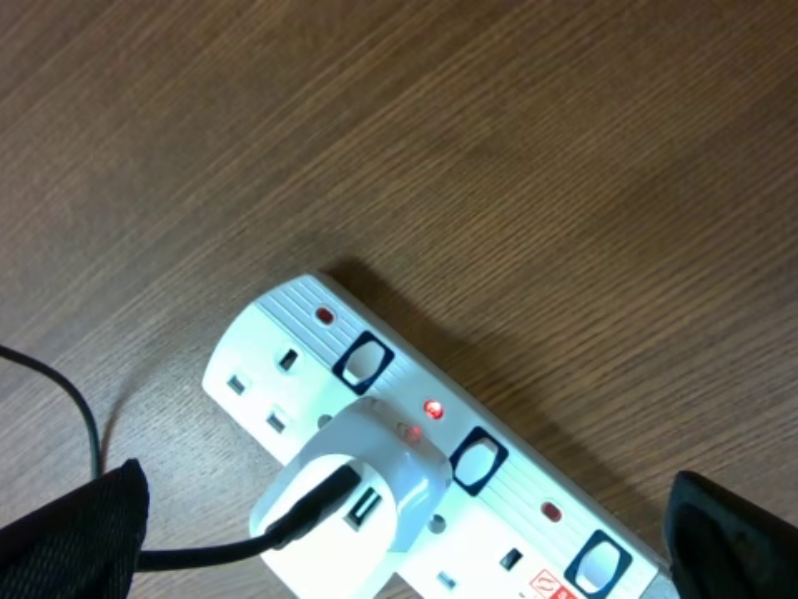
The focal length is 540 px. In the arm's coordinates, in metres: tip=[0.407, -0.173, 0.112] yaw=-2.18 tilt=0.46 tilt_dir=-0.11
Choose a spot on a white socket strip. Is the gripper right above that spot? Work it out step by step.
White socket strip: pixel (502, 554)
Where the gripper would land: (480, 379)
Offset right in the picture ≈ 0.010 m
Offset up in the picture ≈ -0.058 m
Picture right, in the arm's axes = (cos(yaw), sin(yaw)) = (cos(-2.18), sin(-2.18)) = (-0.572, -0.820)
Picture up, in the arm's axes = (-sin(yaw), cos(yaw)) = (0.820, -0.572)
Move = offset right · picture right + offset up · picture up = 0.010 · (-0.572, -0.820) + (-0.058) · (0.820, -0.572) = (-0.053, 0.025) m
New position = tip + move = (0.407, -0.173) + (-0.053, 0.025) = (0.354, -0.148) m
Length of the move = √((-0.053)² + 0.025²) = 0.059 m
Lined up (within 0.02 m)? 0.059 ≥ 0.02, so no
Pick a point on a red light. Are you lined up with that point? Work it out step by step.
Red light: pixel (433, 406)
Where the gripper would land: (480, 379)
Offset right in the picture ≈ -0.016 m
Offset up in the picture ≈ -0.007 m
Picture right, in the arm's axes = (cos(yaw), sin(yaw)) = (cos(-2.18), sin(-2.18)) = (-0.572, -0.820)
Picture up, in the arm's axes = (-sin(yaw), cos(yaw)) = (0.820, -0.572)
Move = offset right · picture right + offset up · picture up = -0.016 · (-0.572, -0.820) + (-0.007) · (0.820, -0.572) = (0.003, 0.017) m
New position = tip + move = (0.407, -0.173) + (0.003, 0.017) = (0.410, -0.156) m
Length of the move = √(0.003² + 0.017²) = 0.017 m
Lined up (within 0.02 m)? 0.017 < 0.02, so yes
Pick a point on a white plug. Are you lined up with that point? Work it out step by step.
White plug: pixel (339, 563)
Where the gripper would land: (480, 379)
Offset right in the picture ≈ -0.037 m
Offset up in the picture ≈ -0.049 m
Picture right, in the arm's axes = (cos(yaw), sin(yaw)) = (cos(-2.18), sin(-2.18)) = (-0.572, -0.820)
Picture up, in the arm's axes = (-sin(yaw), cos(yaw)) = (0.820, -0.572)
Move = offset right · picture right + offset up · picture up = -0.037 · (-0.572, -0.820) + (-0.049) · (0.820, -0.572) = (-0.019, 0.058) m
New position = tip + move = (0.407, -0.173) + (-0.019, 0.058) = (0.388, -0.115) m
Length of the move = √((-0.019)² + 0.058²) = 0.061 m
Lined up (within 0.02 m)? 0.061 ≥ 0.02, so no
